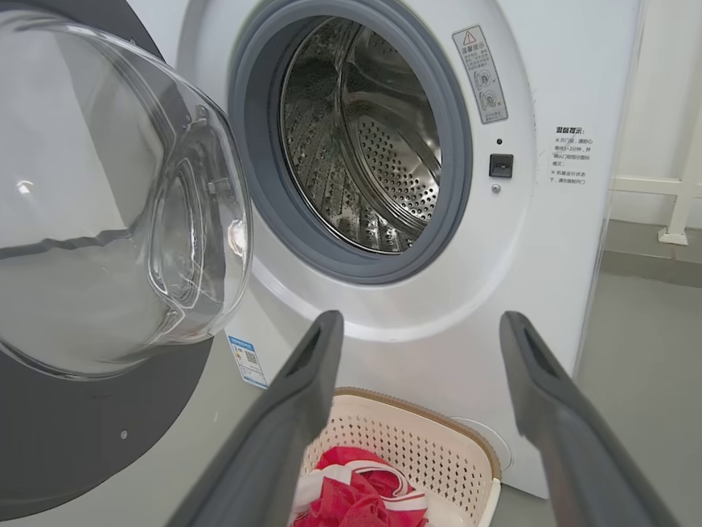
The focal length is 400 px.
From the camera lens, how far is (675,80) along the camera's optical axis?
1.025 meters

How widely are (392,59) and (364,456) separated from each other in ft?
2.352

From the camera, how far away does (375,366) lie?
58.2 centimetres

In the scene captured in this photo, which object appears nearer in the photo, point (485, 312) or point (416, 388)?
point (485, 312)

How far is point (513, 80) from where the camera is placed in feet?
1.130

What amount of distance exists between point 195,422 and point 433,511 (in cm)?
49.6

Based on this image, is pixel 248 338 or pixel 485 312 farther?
pixel 248 338

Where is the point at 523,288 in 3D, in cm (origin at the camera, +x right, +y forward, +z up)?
(18.0, 39.6, -2.6)

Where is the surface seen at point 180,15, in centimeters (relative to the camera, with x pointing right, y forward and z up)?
(-20.5, 52.2, 29.9)

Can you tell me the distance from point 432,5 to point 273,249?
39.6 centimetres

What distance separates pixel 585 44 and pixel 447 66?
0.126 m

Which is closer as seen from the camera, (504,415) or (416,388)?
(504,415)

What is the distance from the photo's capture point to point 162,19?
1.768ft

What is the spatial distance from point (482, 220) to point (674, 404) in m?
0.601

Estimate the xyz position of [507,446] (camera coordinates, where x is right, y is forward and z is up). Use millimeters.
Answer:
(211, 501, -251)

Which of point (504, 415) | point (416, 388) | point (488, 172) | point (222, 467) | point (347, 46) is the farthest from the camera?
point (347, 46)

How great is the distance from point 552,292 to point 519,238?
6.5 centimetres

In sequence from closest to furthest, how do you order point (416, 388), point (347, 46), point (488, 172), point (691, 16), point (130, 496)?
1. point (488, 172)
2. point (416, 388)
3. point (130, 496)
4. point (347, 46)
5. point (691, 16)

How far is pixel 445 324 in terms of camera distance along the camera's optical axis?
482mm

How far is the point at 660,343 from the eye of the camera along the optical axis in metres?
0.793

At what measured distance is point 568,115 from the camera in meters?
0.314

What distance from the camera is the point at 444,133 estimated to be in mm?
400

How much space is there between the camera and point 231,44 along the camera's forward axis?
0.519 metres
